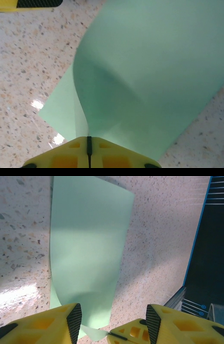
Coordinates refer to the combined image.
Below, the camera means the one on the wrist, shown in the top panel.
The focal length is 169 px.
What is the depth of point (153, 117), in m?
0.119
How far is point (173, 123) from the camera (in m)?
0.116
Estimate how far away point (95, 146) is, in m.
0.077
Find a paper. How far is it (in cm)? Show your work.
Pixel: (146, 73)
Opposite edges: (89, 26), (212, 97)
Span in the image = √((212 − 89)² + (97 − 26)²) = 142 px
Real span ≈ 9.9 cm
Depth = focal length × real span ÷ span in the image = 169 × 9.9 ÷ 142 = 11.8 cm
